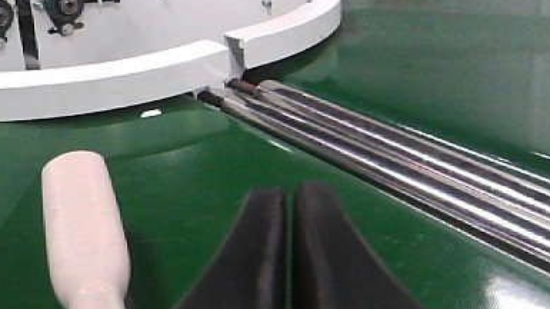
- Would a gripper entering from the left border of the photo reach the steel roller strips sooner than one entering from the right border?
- No.
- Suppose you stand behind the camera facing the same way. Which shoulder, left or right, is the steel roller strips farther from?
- Left.
